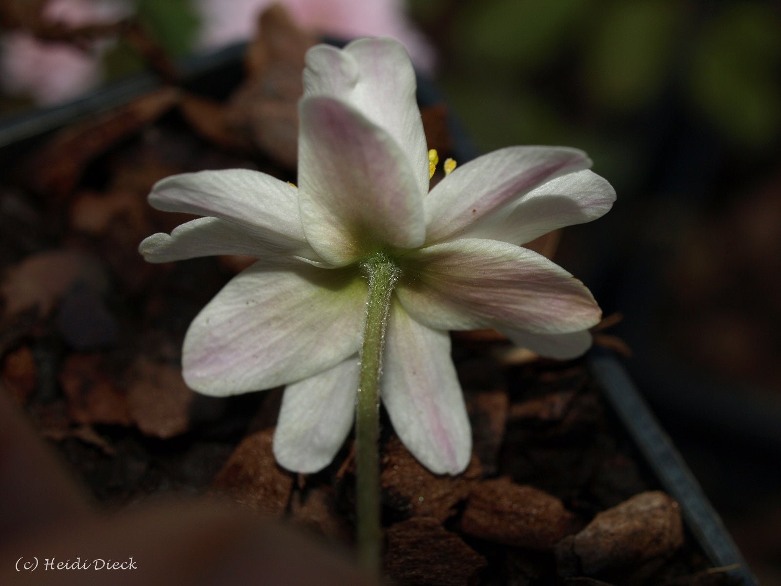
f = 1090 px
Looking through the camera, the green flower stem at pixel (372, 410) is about 8.1 centimetres away.
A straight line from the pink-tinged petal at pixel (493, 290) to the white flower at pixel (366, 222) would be 1.1 centimetres long.
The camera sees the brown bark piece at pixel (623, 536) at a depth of 9.0 centimetres.
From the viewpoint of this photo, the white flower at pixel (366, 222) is 8.1 centimetres away.
